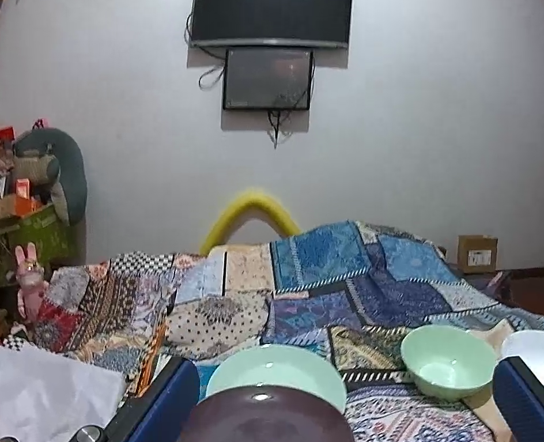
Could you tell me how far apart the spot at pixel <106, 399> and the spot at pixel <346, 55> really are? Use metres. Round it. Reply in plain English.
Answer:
Just about 1.6 metres.
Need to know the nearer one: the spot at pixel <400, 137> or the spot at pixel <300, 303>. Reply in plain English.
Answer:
The spot at pixel <300, 303> is nearer the lens.
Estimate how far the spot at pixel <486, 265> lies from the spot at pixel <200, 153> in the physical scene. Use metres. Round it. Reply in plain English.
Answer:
approx 1.5 metres
